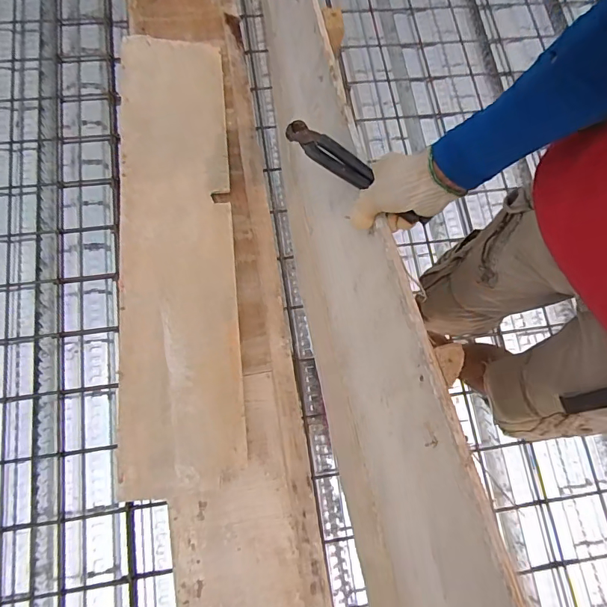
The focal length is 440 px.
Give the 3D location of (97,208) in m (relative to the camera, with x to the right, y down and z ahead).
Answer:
(-0.639, -0.293, 1.366)

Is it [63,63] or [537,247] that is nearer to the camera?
[537,247]

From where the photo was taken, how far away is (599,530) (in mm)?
1175

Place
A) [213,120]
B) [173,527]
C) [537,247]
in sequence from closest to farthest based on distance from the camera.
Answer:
[537,247] → [173,527] → [213,120]

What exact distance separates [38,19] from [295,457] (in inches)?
64.76

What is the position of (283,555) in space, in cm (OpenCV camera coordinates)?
(-4.6, 59.0, 102.9)

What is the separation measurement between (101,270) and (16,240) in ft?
0.782

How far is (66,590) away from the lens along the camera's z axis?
101.6cm

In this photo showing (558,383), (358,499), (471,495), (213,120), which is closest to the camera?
(471,495)

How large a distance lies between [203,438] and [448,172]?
833 millimetres

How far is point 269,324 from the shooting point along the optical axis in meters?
1.154

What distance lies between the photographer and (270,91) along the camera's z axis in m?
1.465

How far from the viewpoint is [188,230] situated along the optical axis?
1207mm

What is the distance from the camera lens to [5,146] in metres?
1.339

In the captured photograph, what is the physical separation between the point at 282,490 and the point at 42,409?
0.655m

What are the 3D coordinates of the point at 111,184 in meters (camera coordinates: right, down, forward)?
(-0.568, -0.353, 1.304)

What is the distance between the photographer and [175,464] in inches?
40.56

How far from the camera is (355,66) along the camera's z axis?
1528 mm

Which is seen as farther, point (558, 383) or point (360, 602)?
point (360, 602)

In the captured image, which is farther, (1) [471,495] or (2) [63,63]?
(2) [63,63]

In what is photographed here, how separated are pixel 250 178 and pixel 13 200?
0.693 metres

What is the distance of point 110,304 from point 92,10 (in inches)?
41.05

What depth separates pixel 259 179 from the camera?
1.282 m
